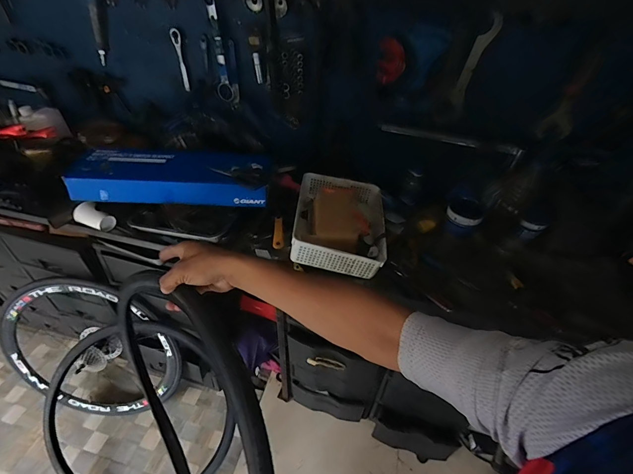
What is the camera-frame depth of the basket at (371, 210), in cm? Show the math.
Opposite edges: (293, 225), (386, 244)
True span across the line of sight ≈ 27.7 cm
Span in pixels = √((386 − 293)² + (244 − 225)²) = 95 px
Focal length ≈ 340 px
Depth = focal length × true span / span in pixels = 340 × 27.7 / 95 = 99.1 cm
